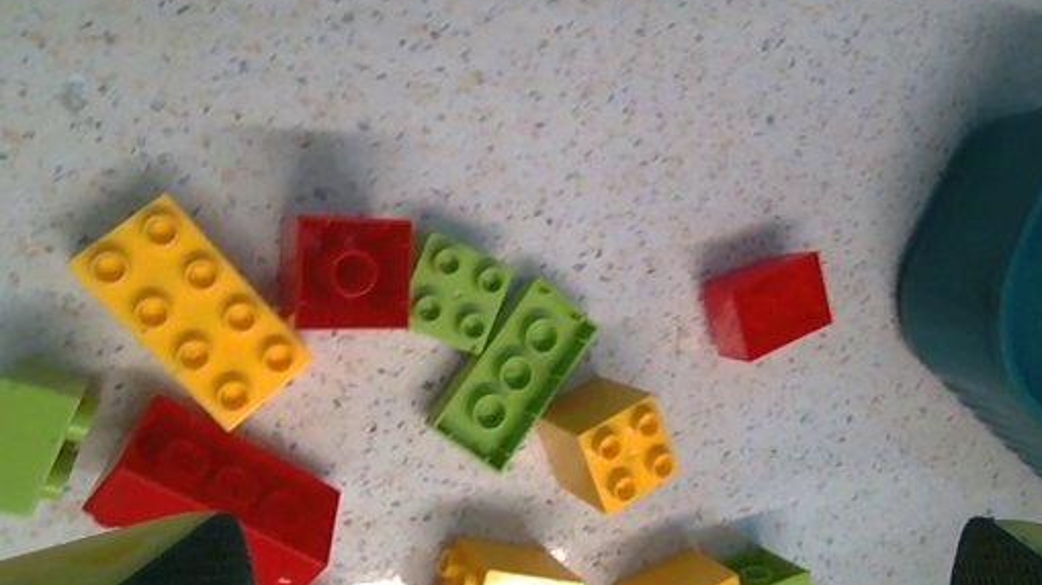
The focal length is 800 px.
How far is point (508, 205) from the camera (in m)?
0.287
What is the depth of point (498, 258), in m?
0.286
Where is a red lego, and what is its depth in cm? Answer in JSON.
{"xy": [177, 465], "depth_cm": 22.0}
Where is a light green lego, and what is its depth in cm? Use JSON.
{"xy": [31, 428], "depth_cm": 19.6}
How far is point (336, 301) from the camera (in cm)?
22.2
